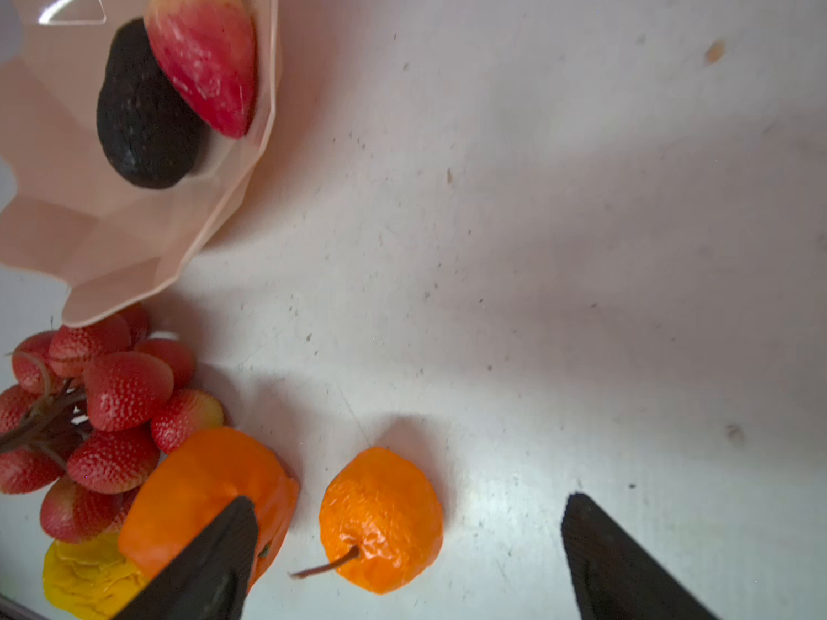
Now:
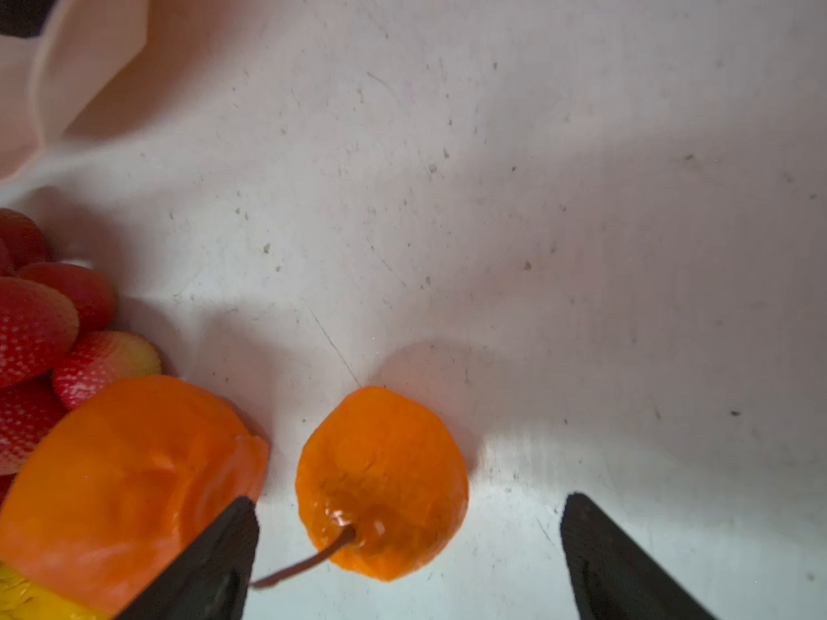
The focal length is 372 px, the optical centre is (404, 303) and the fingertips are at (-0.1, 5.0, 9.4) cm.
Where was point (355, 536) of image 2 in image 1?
[358, 555]
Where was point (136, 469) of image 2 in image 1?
[214, 495]
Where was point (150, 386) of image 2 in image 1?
[224, 435]
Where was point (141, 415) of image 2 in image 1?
[218, 456]
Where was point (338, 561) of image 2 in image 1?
[344, 574]
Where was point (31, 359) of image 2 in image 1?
[146, 411]
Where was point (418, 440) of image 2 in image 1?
[407, 489]
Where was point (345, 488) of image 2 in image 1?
[354, 521]
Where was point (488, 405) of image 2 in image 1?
[461, 467]
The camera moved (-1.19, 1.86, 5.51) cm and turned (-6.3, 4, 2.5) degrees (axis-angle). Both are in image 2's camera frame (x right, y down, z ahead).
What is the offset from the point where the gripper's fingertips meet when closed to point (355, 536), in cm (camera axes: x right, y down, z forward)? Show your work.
Same point in image 1: (358, 555)
Lens distortion: small, but non-square pixels can throw off triangulation
Depth by eye ~ 10.7 cm
Right of the camera ~ -1.4 cm
Down from the camera ~ 6.3 cm
Offset = (right, down, depth) - fingertips = (-1.4, 6.3, 10.7) - (-0.1, 5.0, 9.4) = (-1.3, 1.3, 1.3) cm
Between the fingers? maybe
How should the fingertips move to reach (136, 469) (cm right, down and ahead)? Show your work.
Same point in image 1: (214, 495)
Lens distortion: small
With the camera's turn undone = (214, 495) rotated by (6.3, -4, -2.5) degrees = (198, 460)
Disparity in x = 198 - 136 = 62 px
Pixels from centre = 198 - 404 = -206 px
Depth = (focal length * move right - pixels from centre * move ahead) / disparity = (372 * (-1.19) - (-206) * 5.51) / 62 = (-442.68 - (-1135.06)) / 62 = 692.38 / 62 = 11.2 cm
Right of the camera ~ -8.1 cm
Down from the camera ~ 4.7 cm
Offset = (right, down, depth) - fingertips = (-8.1, 4.7, 11.2) - (-0.1, 5.0, 9.4) = (-8.0, -0.3, 1.8) cm
Between the fingers? no
